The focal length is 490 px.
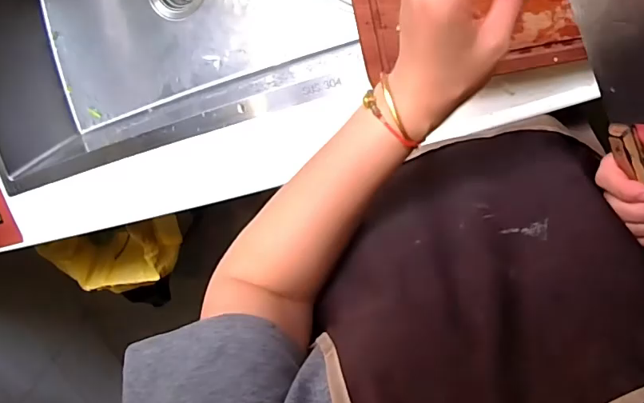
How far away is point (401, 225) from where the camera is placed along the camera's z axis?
0.35m

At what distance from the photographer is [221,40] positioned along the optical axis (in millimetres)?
709

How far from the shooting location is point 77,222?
2.257ft

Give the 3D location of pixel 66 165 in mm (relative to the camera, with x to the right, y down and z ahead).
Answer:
(-379, -28, 653)

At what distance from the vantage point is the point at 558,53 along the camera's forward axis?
0.42 m

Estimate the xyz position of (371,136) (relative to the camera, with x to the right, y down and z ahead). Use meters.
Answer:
(0.032, -0.042, 0.319)

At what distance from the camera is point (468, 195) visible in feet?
1.19

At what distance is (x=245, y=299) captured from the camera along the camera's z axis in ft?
1.12

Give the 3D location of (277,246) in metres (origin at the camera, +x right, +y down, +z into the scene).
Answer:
(-0.031, 0.031, 0.340)

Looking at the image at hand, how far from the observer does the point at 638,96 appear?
0.29 meters

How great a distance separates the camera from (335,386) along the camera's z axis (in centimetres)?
24.5

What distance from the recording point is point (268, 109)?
0.55 m
